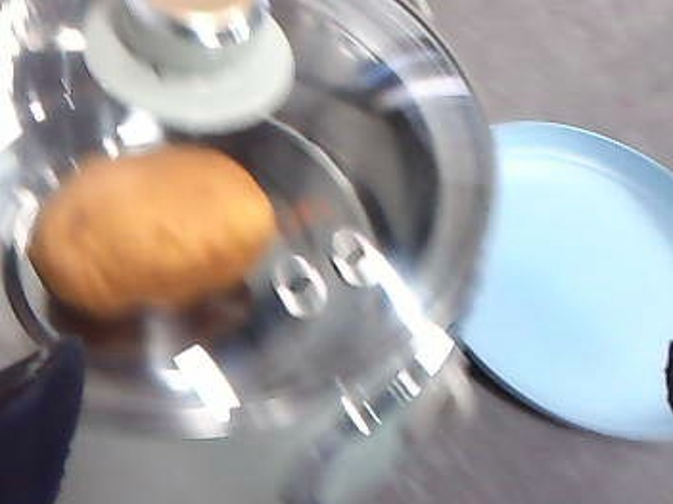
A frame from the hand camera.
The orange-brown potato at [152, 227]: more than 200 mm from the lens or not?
yes
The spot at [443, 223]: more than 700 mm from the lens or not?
no
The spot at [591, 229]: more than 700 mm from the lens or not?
no
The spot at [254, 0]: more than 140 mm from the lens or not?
yes
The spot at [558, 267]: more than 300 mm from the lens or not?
yes
